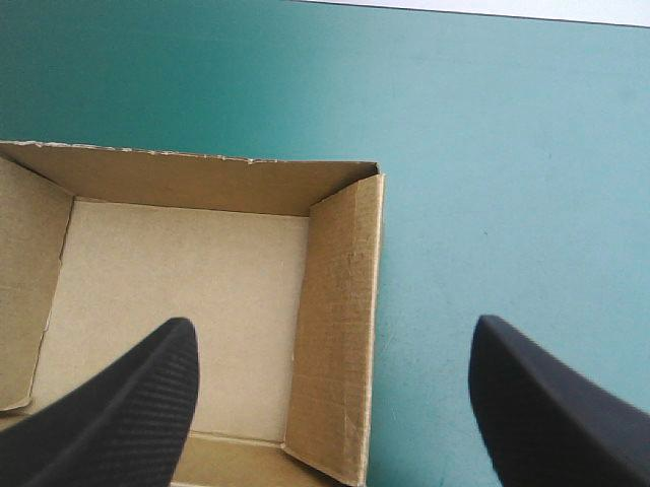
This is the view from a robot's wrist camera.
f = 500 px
Depth estimate for the surface at (191, 215), please. Answer in centimeters. 40.7 cm.
Find the depth of the surface at (284, 393). Answer in centimeters. Depth: 37.2 cm.
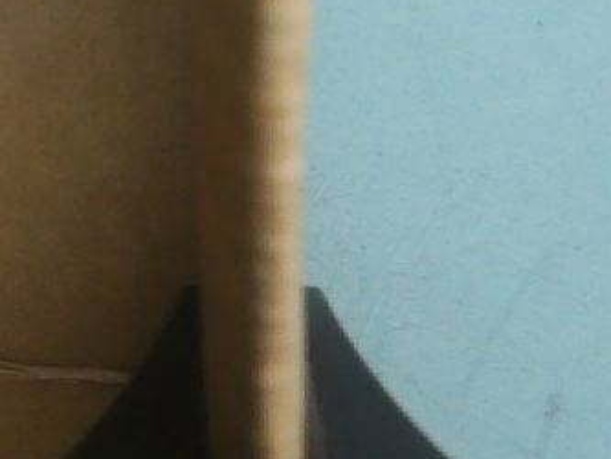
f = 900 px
Depth estimate for the surface at (397, 175), please. Answer in centimeters. 35.0 cm.
Find the depth of the surface at (446, 171). Answer in centimeters. Depth: 35.3 cm.
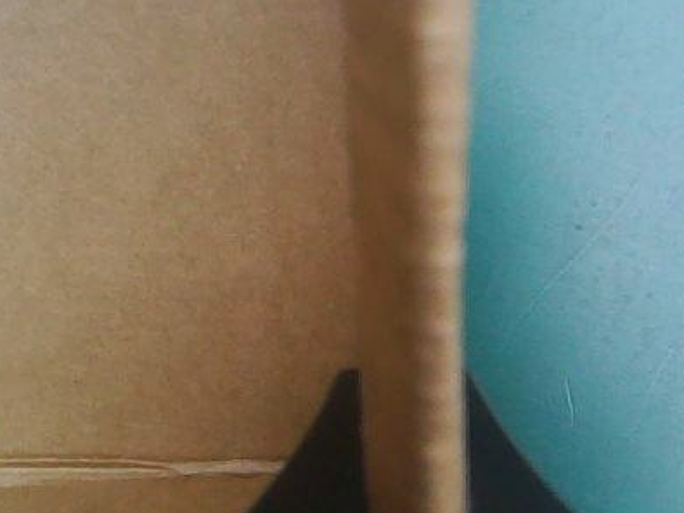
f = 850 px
Depth estimate for the surface at (565, 33), please. Answer in centimeters. 29.1 cm.
Find the depth of the surface at (503, 503). Answer in centimeters. Depth: 8.5 cm.
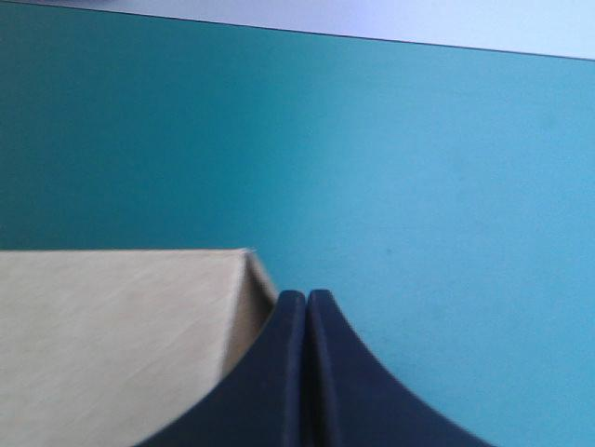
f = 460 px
Depth estimate for the surface at (99, 113), please. Answer in centimeters. 46.0 cm.
Find the depth of the surface at (488, 297). Answer in centimeters. Depth: 35.0 cm.
